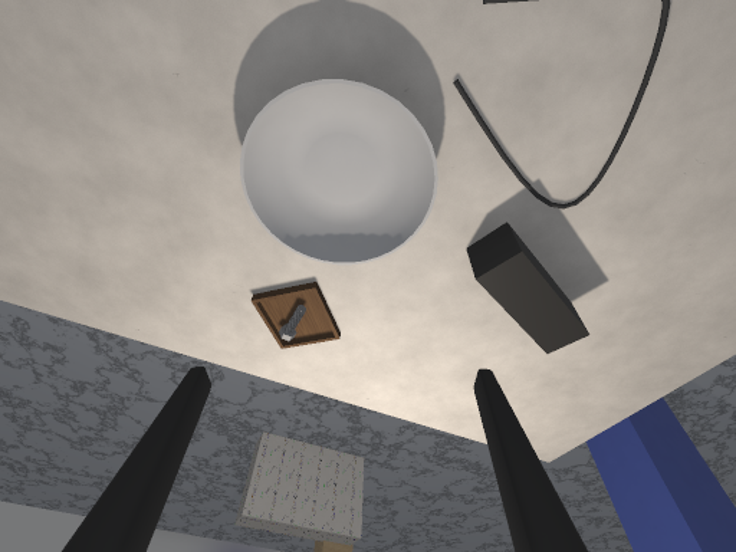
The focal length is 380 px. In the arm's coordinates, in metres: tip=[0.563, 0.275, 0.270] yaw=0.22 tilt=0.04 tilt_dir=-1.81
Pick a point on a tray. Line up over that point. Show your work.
Tray: at (285, 306)
Going straight down, the gripper lands at: (364, 138)
Gap right in the picture ≈ -0.101 m
Gap up in the picture ≈ -0.213 m
Picture right, in the arm's axes = (cos(yaw), sin(yaw)) = (cos(0.22), sin(0.22)) = (0.976, 0.218)
Picture up, in the arm's axes = (-sin(yaw), cos(yaw)) = (-0.218, 0.976)
Move = gap right × picture right + gap up × picture up = -0.101 × (0.976, 0.218) + (-0.213) × (-0.218, 0.976) = (-0.052, -0.230) m
New position = tip + move = (0.563, 0.275) + (-0.052, -0.230) = (0.511, 0.045) m
Distance to move = √((-0.052)² + (-0.230)²) = 0.236 m
Lined up to begin with (within 0.02 m)? 0.236 ≥ 0.02, so no
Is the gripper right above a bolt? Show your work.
Bolt: at (291, 327)
Going straight down, the gripper lands at: (364, 138)
Gap right in the picture ≈ -0.095 m
Gap up in the picture ≈ -0.235 m
Picture right, in the arm's axes = (cos(yaw), sin(yaw)) = (cos(0.22), sin(0.22)) = (0.976, 0.218)
Picture up, in the arm's axes = (-sin(yaw), cos(yaw)) = (-0.218, 0.976)
Move = gap right × picture right + gap up × picture up = -0.095 × (0.976, 0.218) + (-0.235) × (-0.218, 0.976) = (-0.041, -0.250) m
New position = tip + move = (0.563, 0.275) + (-0.041, -0.250) = (0.522, 0.025) m
Distance to move = √((-0.041)² + (-0.250)²) = 0.253 m
Lined up (within 0.02 m)? 0.253 ≥ 0.02, so no
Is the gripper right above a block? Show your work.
Block: at (525, 289)
Going straight down, the gripper lands at: (364, 138)
Gap right in the picture ≈ 0.166 m
Gap up in the picture ≈ -0.134 m
Picture right, in the arm's axes = (cos(yaw), sin(yaw)) = (cos(0.22), sin(0.22)) = (0.976, 0.218)
Picture up, in the arm's axes = (-sin(yaw), cos(yaw)) = (-0.218, 0.976)
Move = gap right × picture right + gap up × picture up = 0.166 × (0.976, 0.218) + (-0.134) × (-0.218, 0.976) = (0.191, -0.095) m
New position = tip + move = (0.563, 0.275) + (0.191, -0.095) = (0.754, 0.180) m
Distance to move = √(0.191² + (-0.095)²) = 0.213 m
Lined up (within 0.02 m)? 0.213 ≥ 0.02, so no
